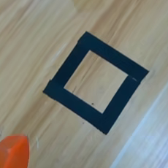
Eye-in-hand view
Prompt: Quick check: width of the tape square at (66, 63)?
Response: 10.0 centimetres.

Prompt: From the camera, how far is the tape square at (66, 63)?
Response: 38.8 centimetres.

